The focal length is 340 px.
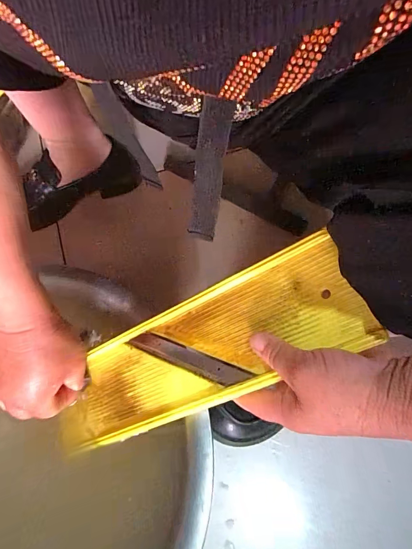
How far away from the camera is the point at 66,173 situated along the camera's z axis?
552mm

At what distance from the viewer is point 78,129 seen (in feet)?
1.668

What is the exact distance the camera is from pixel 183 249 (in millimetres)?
637

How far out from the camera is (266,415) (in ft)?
0.920

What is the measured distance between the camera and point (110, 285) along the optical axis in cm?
40.3

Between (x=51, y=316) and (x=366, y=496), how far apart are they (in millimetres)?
862

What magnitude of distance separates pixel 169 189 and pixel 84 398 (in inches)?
15.61

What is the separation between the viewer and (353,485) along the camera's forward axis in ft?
2.704

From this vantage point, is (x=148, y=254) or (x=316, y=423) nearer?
(x=316, y=423)

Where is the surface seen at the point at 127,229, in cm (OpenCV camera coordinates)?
(-14.7, -8.4, 63.6)

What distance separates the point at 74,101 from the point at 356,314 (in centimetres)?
45.9

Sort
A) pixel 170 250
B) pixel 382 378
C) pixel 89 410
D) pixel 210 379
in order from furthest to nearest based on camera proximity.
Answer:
1. pixel 170 250
2. pixel 89 410
3. pixel 210 379
4. pixel 382 378

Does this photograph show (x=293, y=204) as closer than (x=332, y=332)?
No

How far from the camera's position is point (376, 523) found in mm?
773

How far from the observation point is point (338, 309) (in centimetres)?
26.5

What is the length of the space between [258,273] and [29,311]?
19.9 cm

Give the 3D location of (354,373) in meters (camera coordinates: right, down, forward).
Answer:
(0.098, 0.066, 0.225)

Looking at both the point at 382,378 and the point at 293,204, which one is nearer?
the point at 382,378

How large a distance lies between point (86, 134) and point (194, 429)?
44.5 centimetres

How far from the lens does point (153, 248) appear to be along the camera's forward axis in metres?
0.640

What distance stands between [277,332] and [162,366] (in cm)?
12.2

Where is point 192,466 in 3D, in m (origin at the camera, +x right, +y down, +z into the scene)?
(-0.013, 0.178, 0.316)

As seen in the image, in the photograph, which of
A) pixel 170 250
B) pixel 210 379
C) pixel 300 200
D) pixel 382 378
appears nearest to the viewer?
pixel 382 378
